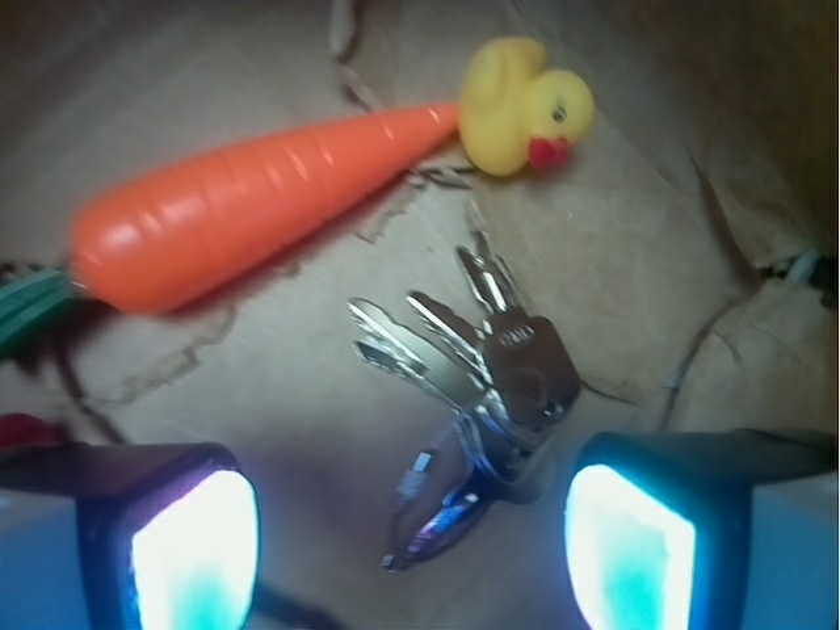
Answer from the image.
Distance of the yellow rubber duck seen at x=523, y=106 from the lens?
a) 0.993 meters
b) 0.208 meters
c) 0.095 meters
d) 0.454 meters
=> c
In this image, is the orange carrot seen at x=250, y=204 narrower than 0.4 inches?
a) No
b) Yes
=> a
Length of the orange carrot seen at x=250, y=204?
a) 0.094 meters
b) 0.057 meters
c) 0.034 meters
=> a
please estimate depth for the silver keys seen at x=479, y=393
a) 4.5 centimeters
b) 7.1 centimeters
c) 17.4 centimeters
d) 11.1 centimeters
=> d
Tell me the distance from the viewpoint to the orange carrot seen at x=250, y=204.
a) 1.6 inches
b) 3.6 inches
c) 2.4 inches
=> b
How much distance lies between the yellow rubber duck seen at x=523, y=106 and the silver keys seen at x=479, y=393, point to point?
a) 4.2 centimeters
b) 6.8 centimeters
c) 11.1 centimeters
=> b
